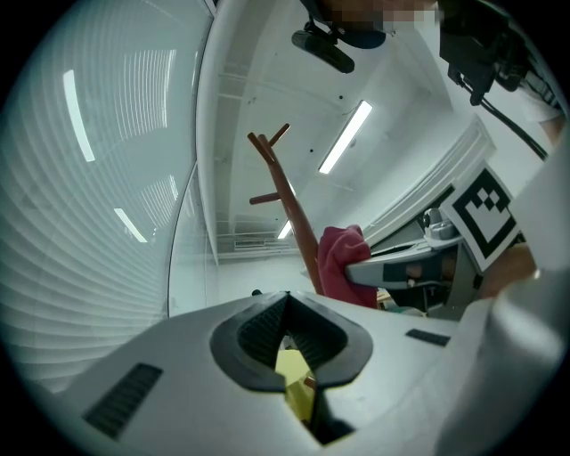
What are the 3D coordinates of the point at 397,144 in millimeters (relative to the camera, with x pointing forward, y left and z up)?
(2021, -2303, 1712)

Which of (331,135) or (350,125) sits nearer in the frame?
(350,125)

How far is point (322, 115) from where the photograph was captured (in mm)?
1657

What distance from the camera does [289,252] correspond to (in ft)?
14.38

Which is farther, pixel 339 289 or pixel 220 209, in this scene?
pixel 220 209

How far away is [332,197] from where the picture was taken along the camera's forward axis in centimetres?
327.6

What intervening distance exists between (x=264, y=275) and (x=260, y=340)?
401.6 centimetres

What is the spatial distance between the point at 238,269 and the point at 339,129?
13.184 ft

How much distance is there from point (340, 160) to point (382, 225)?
1.68 metres

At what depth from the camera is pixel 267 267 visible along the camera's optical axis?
4.00m

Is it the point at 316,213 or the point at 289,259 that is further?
the point at 289,259

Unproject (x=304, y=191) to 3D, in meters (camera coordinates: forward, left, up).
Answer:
(2.945, -0.424, 0.833)

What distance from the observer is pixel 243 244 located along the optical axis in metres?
3.61

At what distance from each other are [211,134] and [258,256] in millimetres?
3408

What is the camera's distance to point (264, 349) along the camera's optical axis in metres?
0.07

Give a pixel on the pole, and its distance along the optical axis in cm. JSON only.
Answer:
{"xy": [287, 200], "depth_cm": 24.8}

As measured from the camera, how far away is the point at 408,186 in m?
1.99

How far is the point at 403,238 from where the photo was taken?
2.56m

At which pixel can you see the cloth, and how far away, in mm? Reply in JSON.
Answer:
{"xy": [340, 261], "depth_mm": 158}
